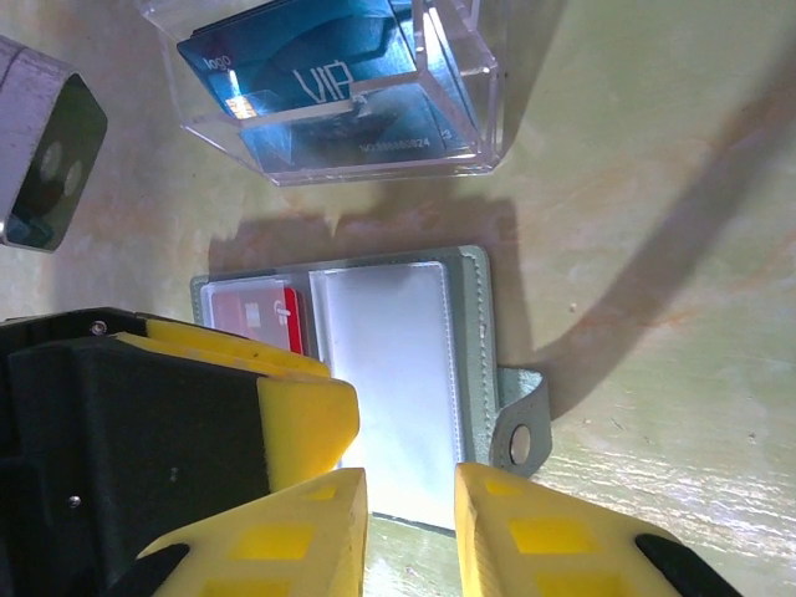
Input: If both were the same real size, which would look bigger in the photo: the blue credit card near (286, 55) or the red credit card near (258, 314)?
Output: The blue credit card.
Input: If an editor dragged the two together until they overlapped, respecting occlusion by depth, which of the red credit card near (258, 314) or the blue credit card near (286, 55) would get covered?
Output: The red credit card.
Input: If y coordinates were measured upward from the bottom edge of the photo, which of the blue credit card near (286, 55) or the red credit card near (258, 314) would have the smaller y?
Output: The red credit card.
